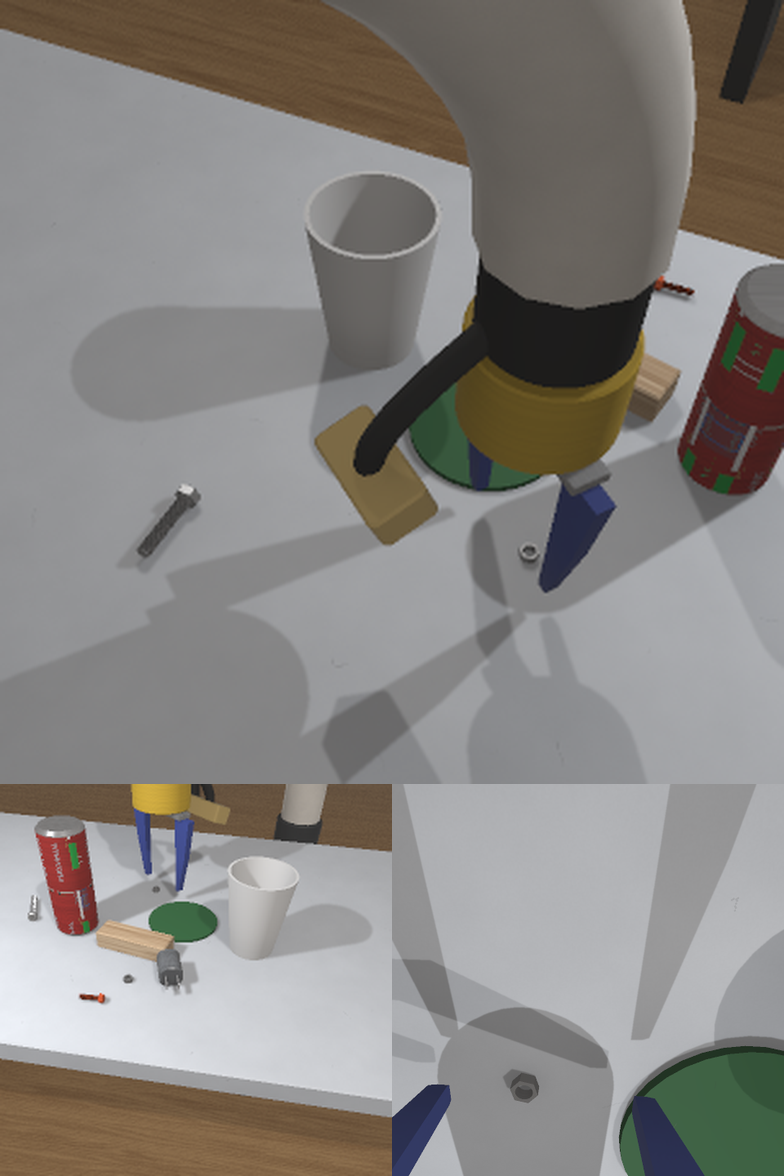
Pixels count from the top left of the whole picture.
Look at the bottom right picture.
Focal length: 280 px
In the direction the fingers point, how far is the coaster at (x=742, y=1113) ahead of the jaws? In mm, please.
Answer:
14mm
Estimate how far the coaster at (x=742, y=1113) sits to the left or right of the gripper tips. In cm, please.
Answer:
7.9cm right
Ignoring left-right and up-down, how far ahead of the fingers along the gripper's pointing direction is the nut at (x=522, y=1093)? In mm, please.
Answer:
14mm
